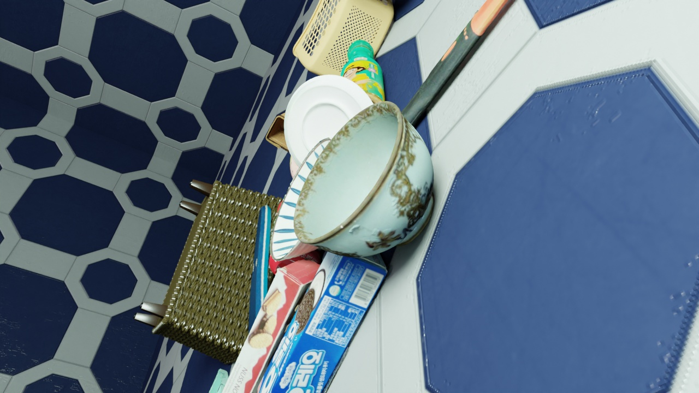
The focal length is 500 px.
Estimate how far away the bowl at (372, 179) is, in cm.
50.2
